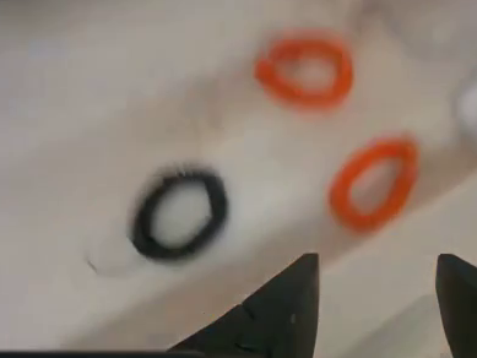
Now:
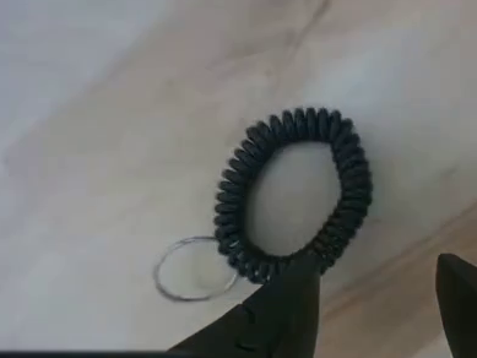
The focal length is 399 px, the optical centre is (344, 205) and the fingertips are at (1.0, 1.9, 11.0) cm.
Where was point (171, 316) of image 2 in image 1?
[93, 285]
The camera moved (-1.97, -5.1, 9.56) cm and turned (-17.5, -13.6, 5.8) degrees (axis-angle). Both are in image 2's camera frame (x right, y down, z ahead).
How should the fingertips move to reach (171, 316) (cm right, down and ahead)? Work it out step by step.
Match in image 1: (93, 285)
Lens distortion: small
Corrected for the turn = (93, 285) rotated by (17.5, 13.6, -5.8) degrees = (216, 177)
Disparity in y = 177 - 316 = -139 px
Pixels from centre = 177 - 205 = -28 px
Depth = (focal length × move down - pixels from centre × move ahead) / disparity = (399 × (-5.1) - (-28) × 9.56) / (-139) = (-2034.9 - (-267.68)) / (-139) = -1767.22 / (-139) = 12.7 cm
Right of the camera = (x - centre x) × depth / focal length = (171 - 344) × 12.7 / 399 = -5.5 cm
Down from the camera = (y - centre y) × depth / focal length = (316 - 205) × 12.7 / 399 = 3.5 cm
Offset = (right, down, depth) - fingertips = (-5.5, 3.5, 12.7) - (1.0, 1.9, 11.0) = (-6.5, 1.6, 1.7) cm
Between the fingers? no
